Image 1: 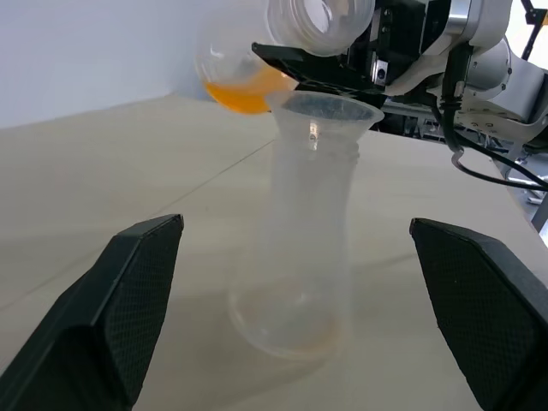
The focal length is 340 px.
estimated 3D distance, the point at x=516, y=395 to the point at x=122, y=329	7.4 cm
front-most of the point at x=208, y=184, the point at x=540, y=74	The point at x=540, y=74
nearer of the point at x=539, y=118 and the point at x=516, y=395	The point at x=516, y=395
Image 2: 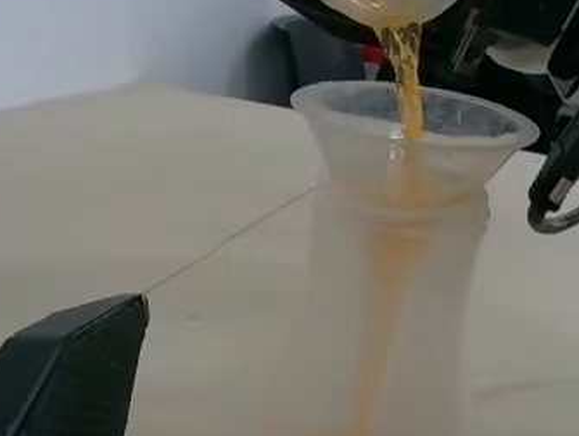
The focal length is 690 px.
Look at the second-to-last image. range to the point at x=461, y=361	7.4 cm
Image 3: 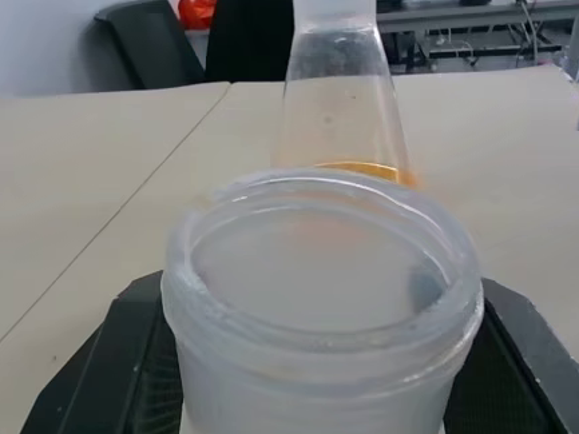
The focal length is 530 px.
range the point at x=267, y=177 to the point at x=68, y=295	25.5 cm
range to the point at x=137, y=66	94.4 cm
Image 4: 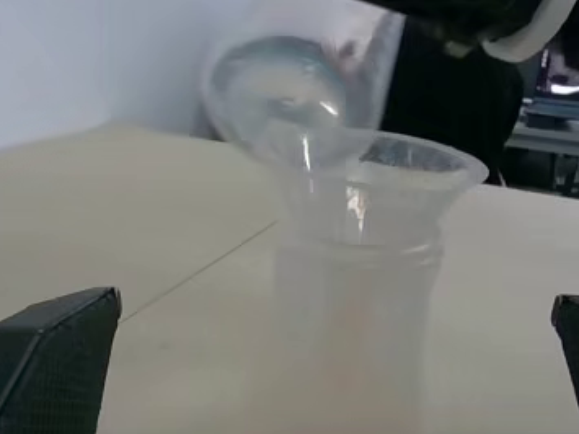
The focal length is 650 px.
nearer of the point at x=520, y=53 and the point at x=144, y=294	The point at x=520, y=53
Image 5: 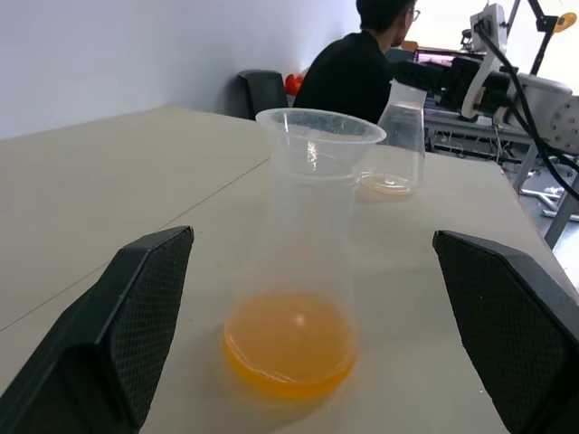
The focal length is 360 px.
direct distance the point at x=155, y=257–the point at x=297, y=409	15.9 cm
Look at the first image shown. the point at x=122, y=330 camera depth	6.3 cm
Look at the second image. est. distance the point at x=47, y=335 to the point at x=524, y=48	15.9 cm
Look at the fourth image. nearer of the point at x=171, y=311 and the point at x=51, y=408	The point at x=51, y=408
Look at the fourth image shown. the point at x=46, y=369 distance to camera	7.0 cm
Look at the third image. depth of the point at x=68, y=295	30.6 cm
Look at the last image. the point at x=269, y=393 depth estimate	20.1 cm
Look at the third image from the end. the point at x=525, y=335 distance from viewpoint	6.8 cm
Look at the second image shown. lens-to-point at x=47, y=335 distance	7.8 cm
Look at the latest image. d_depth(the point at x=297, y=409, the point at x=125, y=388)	13.3 cm
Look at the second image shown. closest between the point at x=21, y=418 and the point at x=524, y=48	The point at x=21, y=418
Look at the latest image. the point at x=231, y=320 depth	23.8 cm
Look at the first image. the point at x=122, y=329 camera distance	6.3 cm
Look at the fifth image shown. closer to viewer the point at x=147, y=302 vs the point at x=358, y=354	The point at x=147, y=302
